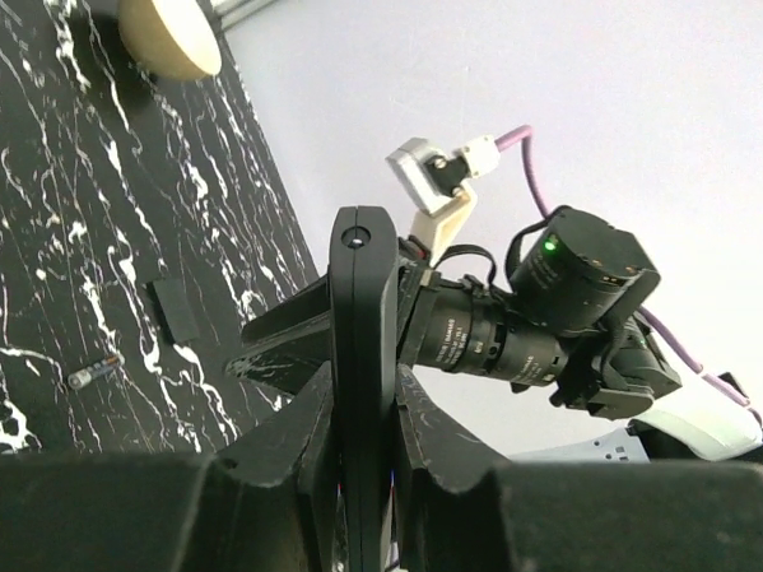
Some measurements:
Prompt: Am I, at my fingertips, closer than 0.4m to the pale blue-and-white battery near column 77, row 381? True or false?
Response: true

